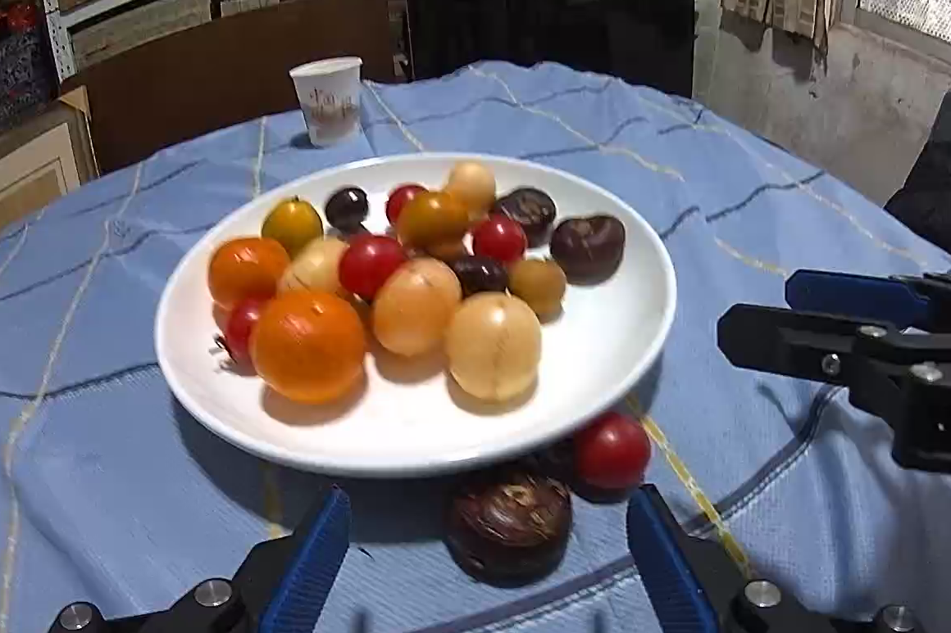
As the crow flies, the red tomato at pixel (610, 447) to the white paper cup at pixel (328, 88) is 16.7 inches.
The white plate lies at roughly 7.7 inches from the camera.
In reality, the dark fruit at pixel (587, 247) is 1.5 inches wide.
